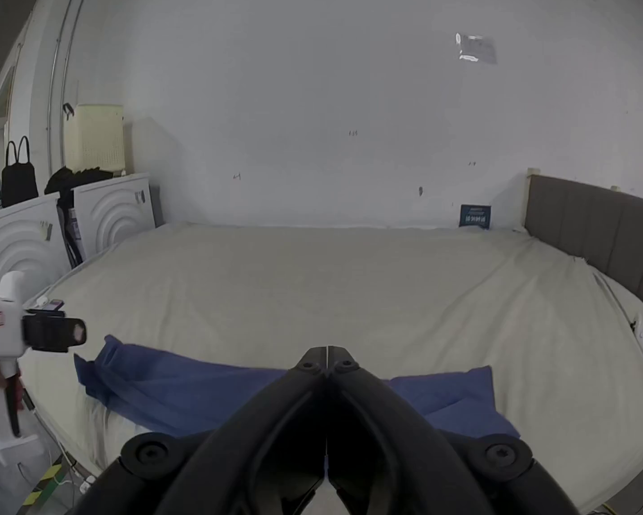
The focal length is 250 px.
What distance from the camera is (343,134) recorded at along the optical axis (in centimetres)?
114.2

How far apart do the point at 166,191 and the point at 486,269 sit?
1.774m

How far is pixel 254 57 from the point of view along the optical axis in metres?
1.053

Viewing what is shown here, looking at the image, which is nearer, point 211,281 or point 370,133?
point 211,281

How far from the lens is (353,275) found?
698mm

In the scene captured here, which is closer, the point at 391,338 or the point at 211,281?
the point at 391,338

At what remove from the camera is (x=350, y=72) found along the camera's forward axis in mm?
1017

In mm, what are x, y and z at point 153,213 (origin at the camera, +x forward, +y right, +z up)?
(1398, -1085, 268)

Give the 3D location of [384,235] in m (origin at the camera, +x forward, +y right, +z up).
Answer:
(1.044, 0.264, 0.091)

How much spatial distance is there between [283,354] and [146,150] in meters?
1.706

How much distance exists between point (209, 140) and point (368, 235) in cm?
104.5

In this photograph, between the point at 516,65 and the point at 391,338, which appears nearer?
the point at 391,338

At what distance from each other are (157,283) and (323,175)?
0.906 metres

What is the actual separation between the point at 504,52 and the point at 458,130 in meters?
0.577

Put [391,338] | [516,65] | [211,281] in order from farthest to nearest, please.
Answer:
[516,65] → [211,281] → [391,338]

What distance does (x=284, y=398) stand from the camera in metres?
0.074

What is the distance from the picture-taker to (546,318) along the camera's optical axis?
421 millimetres

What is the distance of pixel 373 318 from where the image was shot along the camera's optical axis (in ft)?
1.684

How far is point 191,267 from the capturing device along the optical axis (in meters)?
0.766

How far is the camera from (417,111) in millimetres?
1034

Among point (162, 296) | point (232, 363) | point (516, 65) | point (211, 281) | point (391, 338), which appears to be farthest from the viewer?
point (516, 65)

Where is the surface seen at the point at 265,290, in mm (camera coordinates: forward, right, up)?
(635, -143, -84)

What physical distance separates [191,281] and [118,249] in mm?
615
